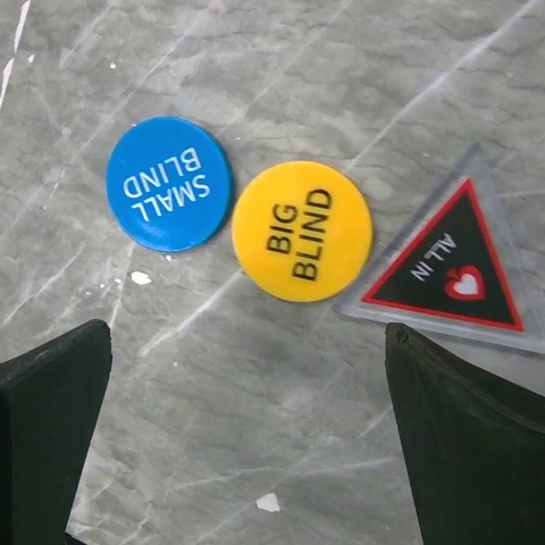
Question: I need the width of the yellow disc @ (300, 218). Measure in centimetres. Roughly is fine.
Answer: 5 cm

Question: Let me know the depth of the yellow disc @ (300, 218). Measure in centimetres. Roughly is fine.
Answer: 17 cm

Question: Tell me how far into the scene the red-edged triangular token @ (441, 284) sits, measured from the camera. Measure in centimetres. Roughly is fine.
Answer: 16 cm

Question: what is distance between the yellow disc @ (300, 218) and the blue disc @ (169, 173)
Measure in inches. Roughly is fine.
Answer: 2 in

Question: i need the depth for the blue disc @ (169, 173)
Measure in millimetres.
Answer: 181 mm

